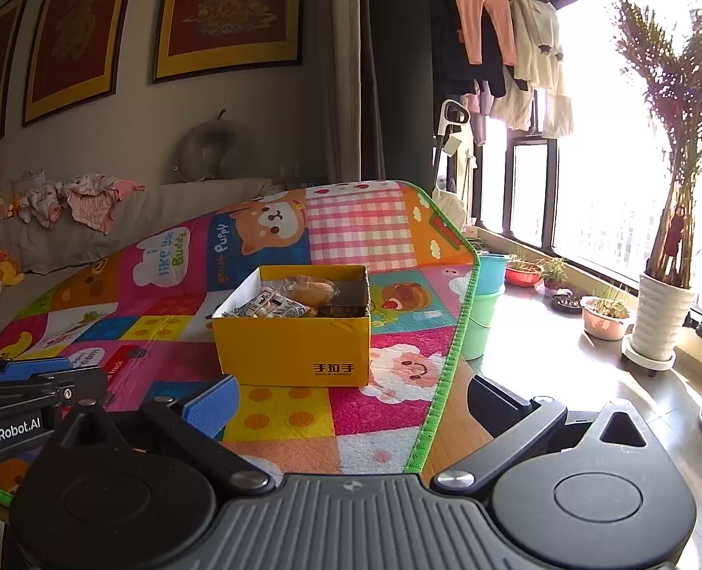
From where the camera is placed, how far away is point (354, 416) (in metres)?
0.301

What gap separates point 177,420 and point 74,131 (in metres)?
1.937

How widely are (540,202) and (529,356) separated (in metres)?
1.737

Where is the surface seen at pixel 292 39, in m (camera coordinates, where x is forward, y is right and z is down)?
(1.238, -0.255, -1.069)

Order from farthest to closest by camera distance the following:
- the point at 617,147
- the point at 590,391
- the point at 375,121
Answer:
the point at 617,147 > the point at 590,391 > the point at 375,121

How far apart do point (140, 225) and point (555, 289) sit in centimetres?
238.8

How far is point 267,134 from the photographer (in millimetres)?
1365

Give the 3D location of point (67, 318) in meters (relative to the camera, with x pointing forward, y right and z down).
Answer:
(0.537, -0.574, 0.063)

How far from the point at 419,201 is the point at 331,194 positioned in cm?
18.2

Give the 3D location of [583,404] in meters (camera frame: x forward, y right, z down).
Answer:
(1.088, 0.904, 0.456)

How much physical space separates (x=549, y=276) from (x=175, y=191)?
2.238 meters

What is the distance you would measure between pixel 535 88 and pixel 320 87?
1.290 meters

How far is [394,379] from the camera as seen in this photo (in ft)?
1.182

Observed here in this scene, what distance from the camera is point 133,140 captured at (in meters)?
1.283

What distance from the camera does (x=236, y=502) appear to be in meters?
0.048

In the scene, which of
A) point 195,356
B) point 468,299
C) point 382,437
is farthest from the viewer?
point 468,299

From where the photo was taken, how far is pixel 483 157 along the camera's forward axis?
3365mm

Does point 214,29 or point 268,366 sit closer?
point 268,366

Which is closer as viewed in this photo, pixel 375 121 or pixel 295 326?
pixel 295 326

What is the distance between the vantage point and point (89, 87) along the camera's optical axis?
116.1 centimetres

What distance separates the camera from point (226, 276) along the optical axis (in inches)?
24.21

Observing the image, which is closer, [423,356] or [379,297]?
[423,356]

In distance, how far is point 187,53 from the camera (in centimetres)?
119.6
